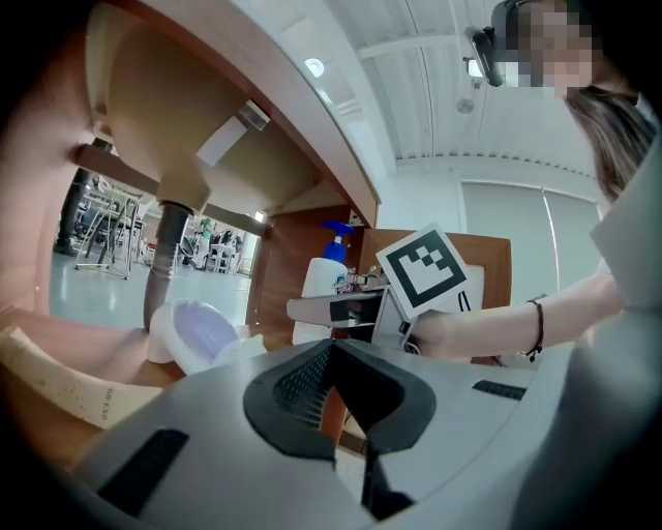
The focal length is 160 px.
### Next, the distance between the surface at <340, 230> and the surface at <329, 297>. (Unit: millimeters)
101 millimeters

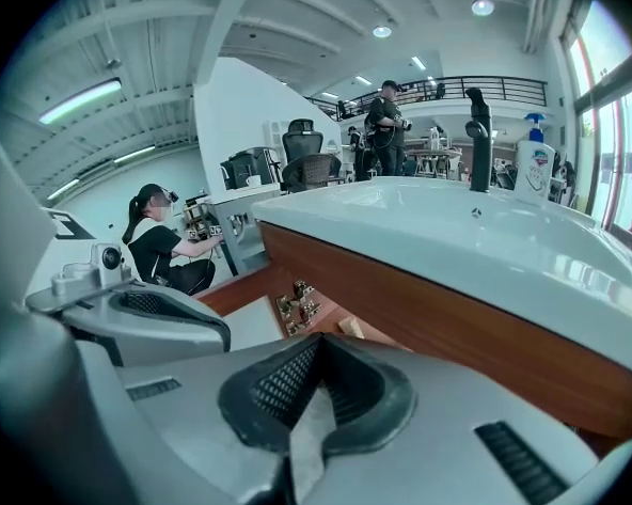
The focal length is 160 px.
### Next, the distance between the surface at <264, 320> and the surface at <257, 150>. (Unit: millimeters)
2564 millimeters

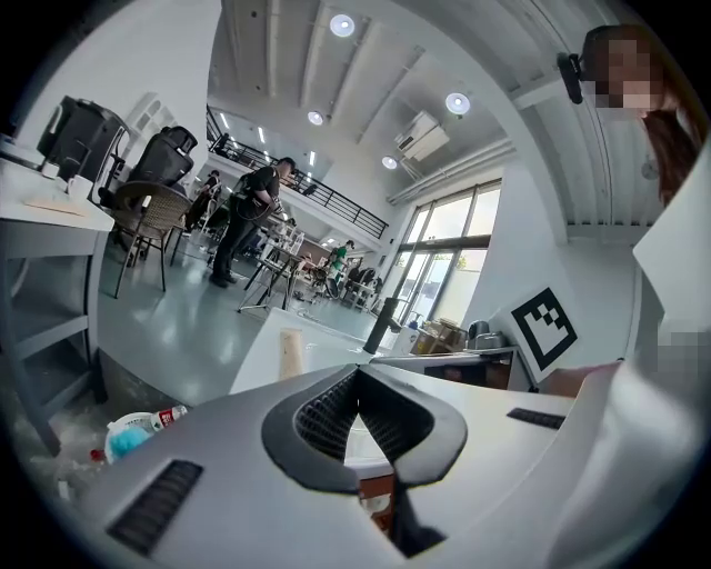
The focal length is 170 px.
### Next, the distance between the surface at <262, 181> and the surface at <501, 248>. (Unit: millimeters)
3513 millimeters

